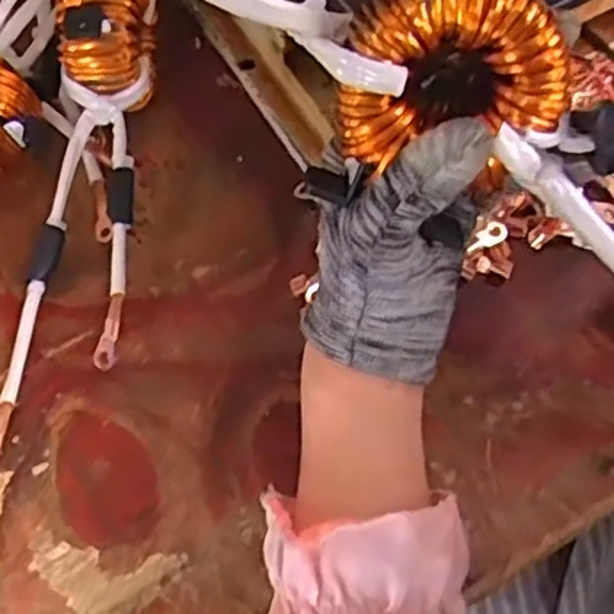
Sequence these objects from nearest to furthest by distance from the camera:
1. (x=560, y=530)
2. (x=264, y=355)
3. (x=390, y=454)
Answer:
(x=390, y=454) < (x=560, y=530) < (x=264, y=355)

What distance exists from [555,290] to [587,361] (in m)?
0.04

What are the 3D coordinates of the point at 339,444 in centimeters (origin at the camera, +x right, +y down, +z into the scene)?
(1.1, 5.2, 31.6)

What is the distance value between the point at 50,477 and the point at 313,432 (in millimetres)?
144

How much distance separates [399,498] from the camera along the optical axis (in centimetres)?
31.8

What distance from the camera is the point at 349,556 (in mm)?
288

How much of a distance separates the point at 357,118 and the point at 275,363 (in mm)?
162

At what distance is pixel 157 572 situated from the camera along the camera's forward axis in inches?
14.17

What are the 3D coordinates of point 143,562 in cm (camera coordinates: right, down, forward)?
(-7.4, 11.3, 36.3)

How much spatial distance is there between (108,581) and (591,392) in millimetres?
231

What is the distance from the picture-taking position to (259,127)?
18.32 inches

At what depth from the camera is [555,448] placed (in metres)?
0.37

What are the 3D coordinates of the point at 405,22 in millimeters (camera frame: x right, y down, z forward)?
(30, -89, 253)

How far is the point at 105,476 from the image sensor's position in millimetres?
379

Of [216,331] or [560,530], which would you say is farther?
[216,331]

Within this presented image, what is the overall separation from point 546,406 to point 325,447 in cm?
12.1

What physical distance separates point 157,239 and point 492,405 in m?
0.19

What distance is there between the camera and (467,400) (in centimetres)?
38.6

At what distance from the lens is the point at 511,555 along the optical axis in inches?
14.07

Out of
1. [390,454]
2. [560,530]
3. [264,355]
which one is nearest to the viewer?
[390,454]

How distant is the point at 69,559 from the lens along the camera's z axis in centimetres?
36.5

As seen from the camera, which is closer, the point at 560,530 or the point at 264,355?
the point at 560,530

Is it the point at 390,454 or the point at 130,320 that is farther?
the point at 130,320
